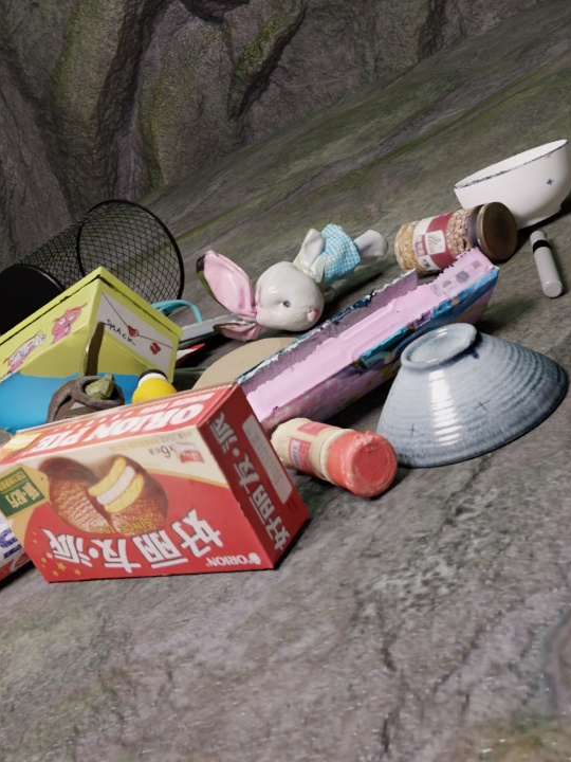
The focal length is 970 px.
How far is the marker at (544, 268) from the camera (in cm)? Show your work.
Opposite edges: (537, 229), (555, 297)
Real span across the view ~ 6.0 cm
Span in pixels = sqrt((555 - 537)**2 + (297 - 229)**2) = 70 px
Depth = focal length * real span / span in pixels = 970 * 6.0 / 70 = 83.1 cm
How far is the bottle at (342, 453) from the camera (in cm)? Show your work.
Opposite edges: (274, 430), (394, 478)
Real span across the view ~ 9.1 cm
Span in pixels = sqrt((394 - 274)**2 + (478 - 430)**2) = 129 px
Depth = focal length * real span / span in pixels = 970 * 9.1 / 129 = 68.4 cm
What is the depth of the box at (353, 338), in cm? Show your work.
Opposite edges: (257, 417), (496, 266)
Real span across the view ~ 22.5 cm
Span in pixels = sqrt((496 - 257)**2 + (417 - 266)**2) = 283 px
Depth = focal length * real span / span in pixels = 970 * 22.5 / 283 = 77.1 cm
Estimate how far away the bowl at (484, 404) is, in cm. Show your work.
Opposite edges: (387, 394), (565, 394)
Real span across the view ~ 12.3 cm
Span in pixels = 565 - 387 = 178 px
Depth = focal length * real span / span in pixels = 970 * 12.3 / 178 = 67.0 cm
